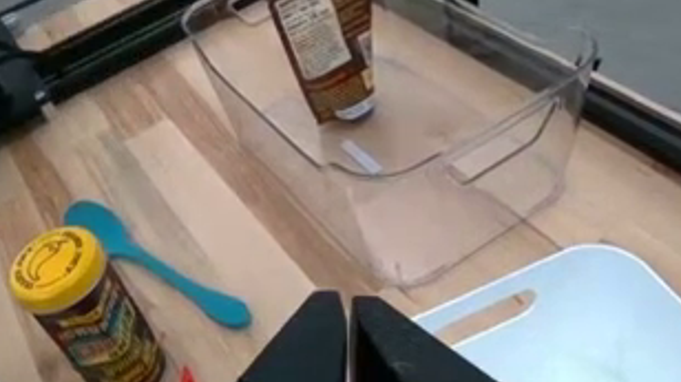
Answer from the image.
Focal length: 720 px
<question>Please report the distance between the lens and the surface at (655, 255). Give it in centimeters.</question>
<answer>43.4cm</answer>
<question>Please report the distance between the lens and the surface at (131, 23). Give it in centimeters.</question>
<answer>72.2cm</answer>
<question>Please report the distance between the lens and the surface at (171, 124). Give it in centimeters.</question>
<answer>60.6cm</answer>
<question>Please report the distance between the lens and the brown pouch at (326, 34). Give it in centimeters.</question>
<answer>53.3cm</answer>
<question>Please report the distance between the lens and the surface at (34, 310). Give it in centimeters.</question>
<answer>34.8cm</answer>
